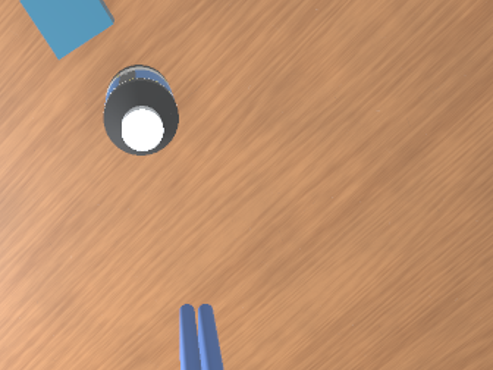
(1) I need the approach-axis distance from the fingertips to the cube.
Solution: About 35.4 centimetres
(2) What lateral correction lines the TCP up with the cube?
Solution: 7.9 centimetres left
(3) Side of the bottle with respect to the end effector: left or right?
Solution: Left
